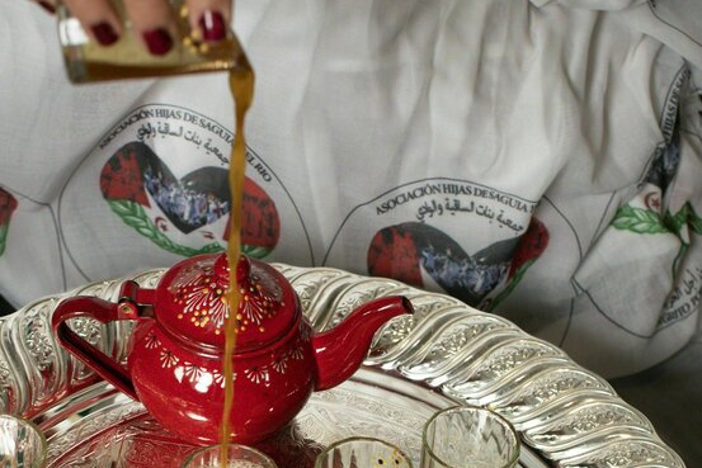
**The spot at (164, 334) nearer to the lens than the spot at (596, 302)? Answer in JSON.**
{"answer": true}

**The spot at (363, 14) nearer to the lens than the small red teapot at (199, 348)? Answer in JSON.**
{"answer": false}

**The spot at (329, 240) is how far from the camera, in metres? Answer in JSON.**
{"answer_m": 1.38}

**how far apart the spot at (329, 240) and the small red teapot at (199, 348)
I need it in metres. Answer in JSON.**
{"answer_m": 0.32}

